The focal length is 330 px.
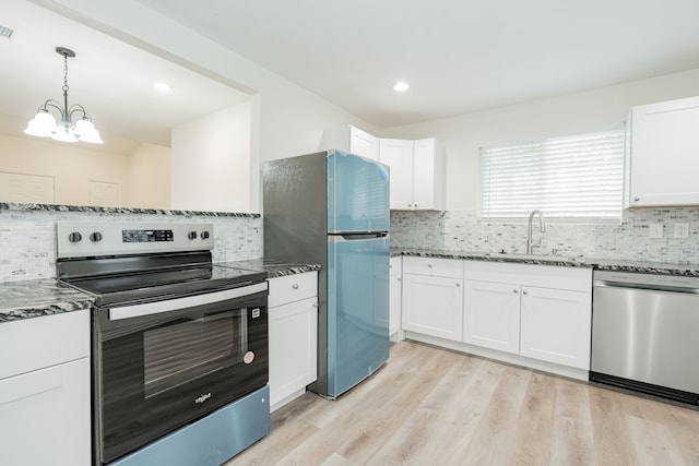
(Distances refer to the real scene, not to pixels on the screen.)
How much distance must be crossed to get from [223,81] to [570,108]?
2.96 m

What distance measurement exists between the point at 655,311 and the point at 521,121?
1.95 meters

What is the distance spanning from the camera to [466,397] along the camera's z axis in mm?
2230

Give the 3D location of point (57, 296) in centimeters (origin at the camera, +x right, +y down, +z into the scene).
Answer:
(-106, 23, 120)

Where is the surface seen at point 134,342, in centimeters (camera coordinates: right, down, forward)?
(-80, 40, 122)

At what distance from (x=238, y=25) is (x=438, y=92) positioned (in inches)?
69.5

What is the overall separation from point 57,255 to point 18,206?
26cm

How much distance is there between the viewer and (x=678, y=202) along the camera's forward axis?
7.47 ft

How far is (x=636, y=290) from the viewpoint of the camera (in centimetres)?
226

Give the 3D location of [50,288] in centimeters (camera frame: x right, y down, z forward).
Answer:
(-120, 22, 133)

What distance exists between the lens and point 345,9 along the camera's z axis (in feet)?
6.11

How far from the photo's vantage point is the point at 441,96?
3080mm

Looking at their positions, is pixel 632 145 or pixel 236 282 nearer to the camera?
pixel 236 282

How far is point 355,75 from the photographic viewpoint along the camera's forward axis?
2695 millimetres

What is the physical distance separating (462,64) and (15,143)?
21.6 feet

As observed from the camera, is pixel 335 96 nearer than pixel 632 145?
No

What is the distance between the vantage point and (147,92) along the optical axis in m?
3.17

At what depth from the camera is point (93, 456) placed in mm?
1176

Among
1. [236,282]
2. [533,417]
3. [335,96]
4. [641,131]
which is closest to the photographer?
[236,282]

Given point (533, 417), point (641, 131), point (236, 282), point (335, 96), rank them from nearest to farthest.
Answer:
point (236, 282) → point (533, 417) → point (641, 131) → point (335, 96)

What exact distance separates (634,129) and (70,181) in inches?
303

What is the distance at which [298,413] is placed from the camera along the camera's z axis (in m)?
2.02

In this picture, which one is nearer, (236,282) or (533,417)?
(236,282)
